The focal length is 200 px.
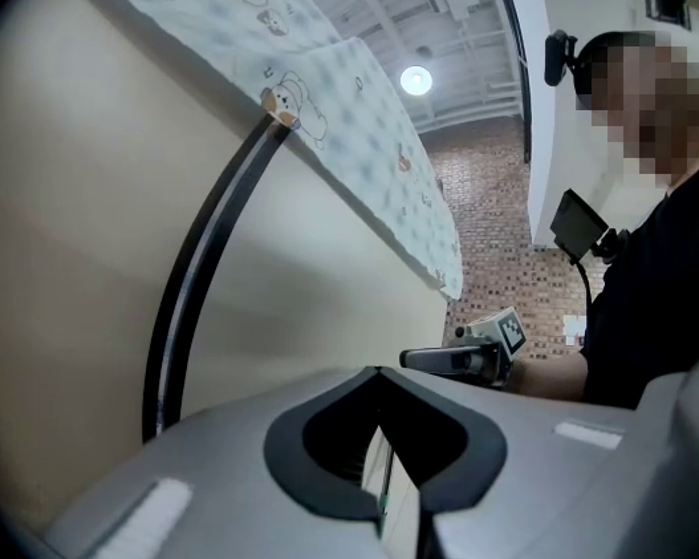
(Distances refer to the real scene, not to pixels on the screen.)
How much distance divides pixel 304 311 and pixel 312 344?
0.051 meters

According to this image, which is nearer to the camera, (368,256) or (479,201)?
(368,256)

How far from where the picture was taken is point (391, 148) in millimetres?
392

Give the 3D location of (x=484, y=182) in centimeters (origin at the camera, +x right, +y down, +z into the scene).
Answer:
(200.9, -146.5, 239.2)

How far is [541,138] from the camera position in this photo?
2.947ft

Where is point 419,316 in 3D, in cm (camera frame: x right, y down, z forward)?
(21.3, 11.6, 58.3)

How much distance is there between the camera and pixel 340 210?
0.305m

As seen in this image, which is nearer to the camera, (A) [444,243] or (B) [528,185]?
(A) [444,243]

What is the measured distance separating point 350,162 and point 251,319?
267 mm

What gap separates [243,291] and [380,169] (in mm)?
323

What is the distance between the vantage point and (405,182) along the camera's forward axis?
448mm

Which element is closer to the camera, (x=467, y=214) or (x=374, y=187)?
(x=374, y=187)

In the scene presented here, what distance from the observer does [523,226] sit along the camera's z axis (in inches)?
74.60

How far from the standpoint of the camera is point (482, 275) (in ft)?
6.865

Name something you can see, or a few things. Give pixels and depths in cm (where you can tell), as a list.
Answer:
- dark strip [198, 276]: 16.8 cm
- patterned cloth [352, 104]: 28.0 cm
- beige panel [73, 263]

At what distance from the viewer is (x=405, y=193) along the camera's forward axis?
1.461 ft

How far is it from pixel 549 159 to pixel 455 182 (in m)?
2.022

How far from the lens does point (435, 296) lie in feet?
2.325
